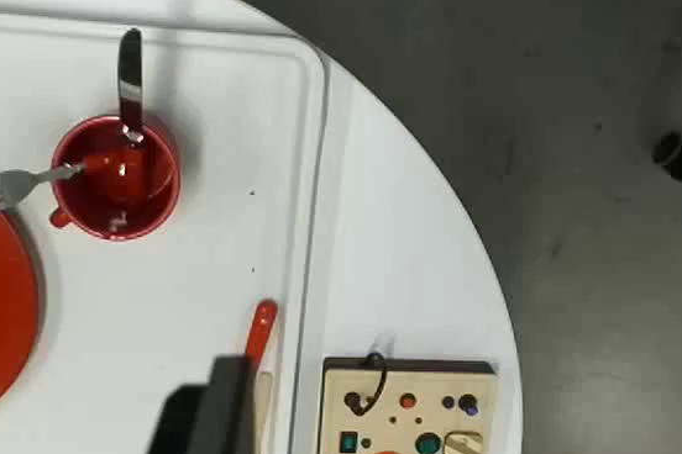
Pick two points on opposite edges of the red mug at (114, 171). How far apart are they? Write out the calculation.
Actual span: about 9.0 cm
Edge pixels: (114, 115), (114, 239)
Span in the image = 239 - 115 = 124 px
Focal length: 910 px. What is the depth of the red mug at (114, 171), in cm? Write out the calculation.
Depth = focal length * actual span / span in the image = 910 * 9.0 / 124 = 66.0 cm
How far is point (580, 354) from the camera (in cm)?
160.6
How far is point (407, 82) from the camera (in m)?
1.431
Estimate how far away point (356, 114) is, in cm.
71.7
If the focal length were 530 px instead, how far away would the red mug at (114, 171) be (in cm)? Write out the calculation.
Depth = focal length * actual span / span in the image = 530 * 9.0 / 124 = 38.5 cm
